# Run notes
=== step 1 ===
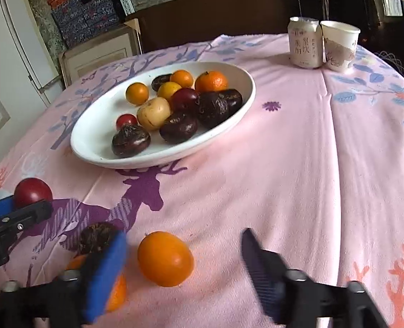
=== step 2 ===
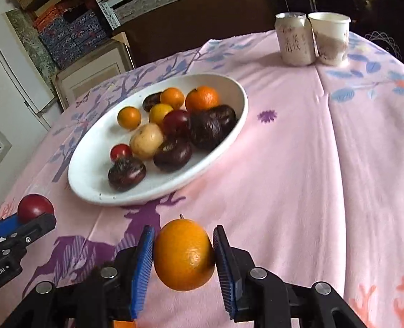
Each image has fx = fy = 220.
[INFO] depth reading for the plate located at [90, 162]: 0.29 meters
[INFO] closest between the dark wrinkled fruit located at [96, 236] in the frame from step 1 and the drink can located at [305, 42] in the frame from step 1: the dark wrinkled fruit
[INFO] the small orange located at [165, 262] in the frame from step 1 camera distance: 0.12 meters
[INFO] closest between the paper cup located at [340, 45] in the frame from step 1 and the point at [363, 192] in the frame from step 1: the point at [363, 192] in the frame from step 1
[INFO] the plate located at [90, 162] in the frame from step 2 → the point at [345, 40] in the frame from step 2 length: 0.44 meters
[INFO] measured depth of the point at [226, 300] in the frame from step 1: 0.13 meters
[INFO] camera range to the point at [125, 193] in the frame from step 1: 0.22 meters
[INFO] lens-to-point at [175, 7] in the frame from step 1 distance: 0.94 meters
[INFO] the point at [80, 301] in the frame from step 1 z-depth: 0.06 meters
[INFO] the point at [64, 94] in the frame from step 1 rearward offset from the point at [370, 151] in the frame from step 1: 0.37 meters
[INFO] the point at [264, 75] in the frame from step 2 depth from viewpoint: 0.33 meters
